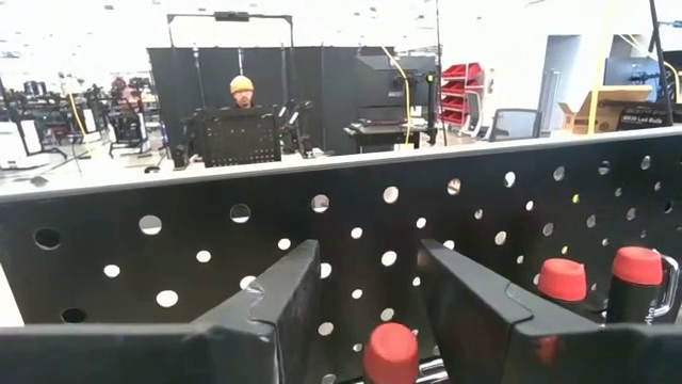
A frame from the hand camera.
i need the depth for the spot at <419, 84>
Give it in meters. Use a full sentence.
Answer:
The estimated depth of the spot at <419, 84> from the camera is 2.438 m.
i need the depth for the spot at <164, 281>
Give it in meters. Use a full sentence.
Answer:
The estimated depth of the spot at <164, 281> from the camera is 0.105 m.
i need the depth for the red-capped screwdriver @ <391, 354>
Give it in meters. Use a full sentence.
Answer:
The estimated depth of the red-capped screwdriver @ <391, 354> from the camera is 0.087 m.
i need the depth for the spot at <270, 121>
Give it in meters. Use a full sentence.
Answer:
The estimated depth of the spot at <270, 121> from the camera is 2.111 m.
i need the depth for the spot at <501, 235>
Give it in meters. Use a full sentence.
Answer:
The estimated depth of the spot at <501, 235> from the camera is 0.142 m.
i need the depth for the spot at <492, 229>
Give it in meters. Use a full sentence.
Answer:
The estimated depth of the spot at <492, 229> from the camera is 0.139 m.
